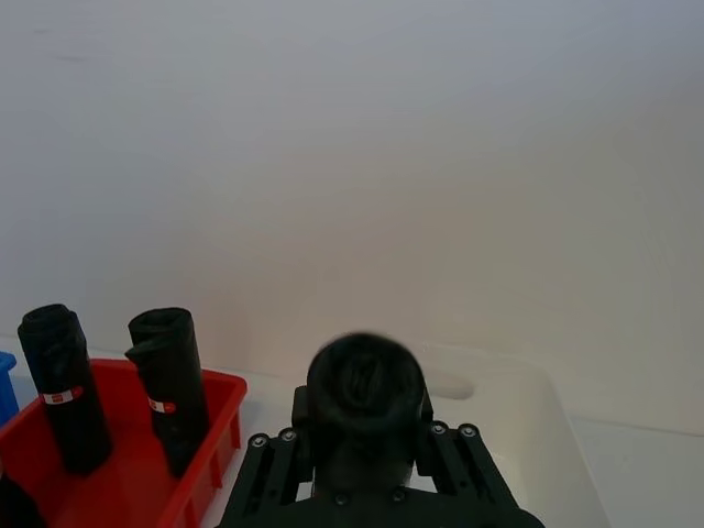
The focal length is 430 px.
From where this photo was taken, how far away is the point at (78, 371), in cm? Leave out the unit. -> 35.9
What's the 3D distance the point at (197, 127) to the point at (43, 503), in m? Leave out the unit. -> 0.363
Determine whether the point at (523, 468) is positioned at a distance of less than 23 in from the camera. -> Yep.
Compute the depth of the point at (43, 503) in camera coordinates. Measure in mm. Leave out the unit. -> 368
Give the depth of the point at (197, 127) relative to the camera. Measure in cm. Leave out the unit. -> 42.7
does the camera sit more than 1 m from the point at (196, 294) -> Nope.
